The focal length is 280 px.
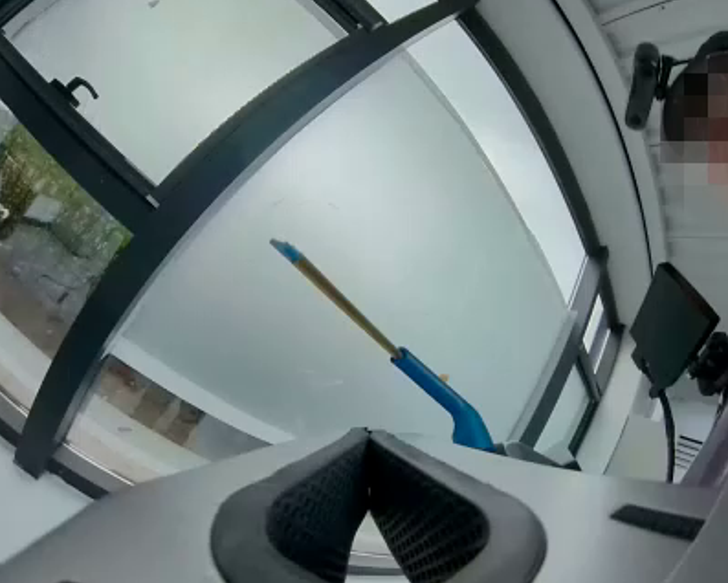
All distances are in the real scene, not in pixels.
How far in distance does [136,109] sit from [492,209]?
121.3 centimetres

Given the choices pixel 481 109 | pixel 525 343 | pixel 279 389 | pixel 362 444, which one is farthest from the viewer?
pixel 525 343

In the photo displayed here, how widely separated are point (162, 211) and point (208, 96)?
1.171 feet

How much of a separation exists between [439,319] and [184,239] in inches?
31.50

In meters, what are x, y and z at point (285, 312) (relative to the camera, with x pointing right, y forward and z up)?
(-0.206, 0.708, -0.055)

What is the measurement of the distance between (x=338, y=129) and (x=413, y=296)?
0.560 m

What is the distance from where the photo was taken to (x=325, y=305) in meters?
0.756

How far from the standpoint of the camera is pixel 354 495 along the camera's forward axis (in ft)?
0.300

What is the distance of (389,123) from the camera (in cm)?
80.4

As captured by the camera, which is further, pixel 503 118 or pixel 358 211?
pixel 503 118

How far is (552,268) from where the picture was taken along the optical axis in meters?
1.371

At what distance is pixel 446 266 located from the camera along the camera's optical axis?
0.946 m

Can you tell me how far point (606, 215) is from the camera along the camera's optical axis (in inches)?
51.82

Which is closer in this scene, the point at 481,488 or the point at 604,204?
the point at 481,488

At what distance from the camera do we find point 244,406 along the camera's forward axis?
2.210 feet

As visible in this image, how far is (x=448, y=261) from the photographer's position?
3.111 ft

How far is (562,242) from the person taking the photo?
4.647 feet

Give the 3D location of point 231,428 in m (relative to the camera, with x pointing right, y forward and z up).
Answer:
(-0.367, 0.679, -0.379)

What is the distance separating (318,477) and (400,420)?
94.0 cm

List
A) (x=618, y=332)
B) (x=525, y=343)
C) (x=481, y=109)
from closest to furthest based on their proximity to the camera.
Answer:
1. (x=481, y=109)
2. (x=525, y=343)
3. (x=618, y=332)

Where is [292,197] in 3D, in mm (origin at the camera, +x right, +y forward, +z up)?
(-187, 694, 248)

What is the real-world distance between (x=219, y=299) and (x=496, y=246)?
1012 millimetres

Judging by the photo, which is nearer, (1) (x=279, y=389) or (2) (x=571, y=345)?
(1) (x=279, y=389)
